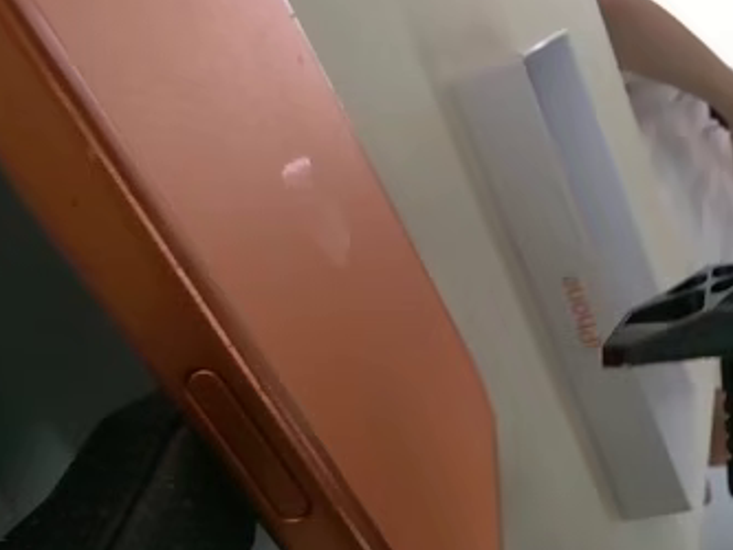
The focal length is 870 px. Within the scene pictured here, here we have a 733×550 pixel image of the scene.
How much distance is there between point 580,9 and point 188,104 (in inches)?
21.93

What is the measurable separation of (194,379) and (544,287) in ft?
0.823

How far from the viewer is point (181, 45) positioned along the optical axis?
0.092m

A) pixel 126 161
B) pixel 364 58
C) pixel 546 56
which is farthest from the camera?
pixel 546 56

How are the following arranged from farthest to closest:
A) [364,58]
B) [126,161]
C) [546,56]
[546,56] > [364,58] > [126,161]

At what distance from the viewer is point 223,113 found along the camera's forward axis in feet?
0.313

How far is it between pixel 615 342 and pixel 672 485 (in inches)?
7.86

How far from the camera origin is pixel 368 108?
0.241 m

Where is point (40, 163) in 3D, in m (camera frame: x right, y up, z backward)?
(-0.023, 0.008, -0.067)

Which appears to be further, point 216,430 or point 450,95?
point 450,95

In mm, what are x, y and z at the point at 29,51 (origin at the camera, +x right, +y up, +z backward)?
(-23, 15, -65)

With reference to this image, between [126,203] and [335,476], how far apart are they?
2.9 centimetres

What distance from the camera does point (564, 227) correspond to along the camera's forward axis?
30.9cm

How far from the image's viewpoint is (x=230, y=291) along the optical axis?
7.7 centimetres

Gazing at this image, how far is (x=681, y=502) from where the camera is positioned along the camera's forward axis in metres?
0.324

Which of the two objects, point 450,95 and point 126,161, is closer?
point 126,161

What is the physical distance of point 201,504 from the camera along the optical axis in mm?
74

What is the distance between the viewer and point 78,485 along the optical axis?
0.220ft

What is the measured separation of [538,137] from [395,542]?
240 millimetres

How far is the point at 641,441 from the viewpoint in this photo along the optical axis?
0.320 metres

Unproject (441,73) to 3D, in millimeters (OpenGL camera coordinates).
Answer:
(25, 67, -293)
